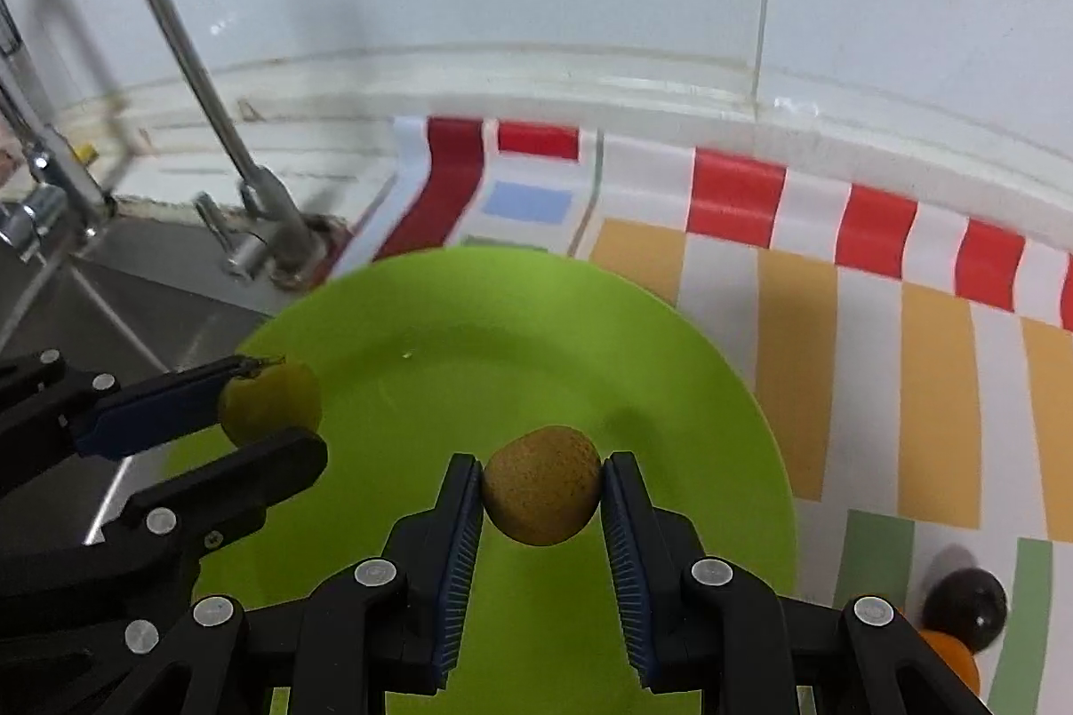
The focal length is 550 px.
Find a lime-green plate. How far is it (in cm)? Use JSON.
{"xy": [577, 335], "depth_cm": 19.4}
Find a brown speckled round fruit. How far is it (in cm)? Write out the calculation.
Location: (544, 491)
Edge pixels: (542, 427), (542, 546)
Apparent span = 546 - 427 = 119 px
Actual span: about 2.6 cm
Depth = focal length * actual span / apparent span = 550 * 2.6 / 119 = 12.0 cm
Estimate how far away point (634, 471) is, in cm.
11.1
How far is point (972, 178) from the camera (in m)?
0.186
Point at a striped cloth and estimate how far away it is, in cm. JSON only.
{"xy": [935, 378], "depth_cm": 17.8}
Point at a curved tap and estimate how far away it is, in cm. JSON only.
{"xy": [259, 236], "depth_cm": 24.0}
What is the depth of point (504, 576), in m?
0.156
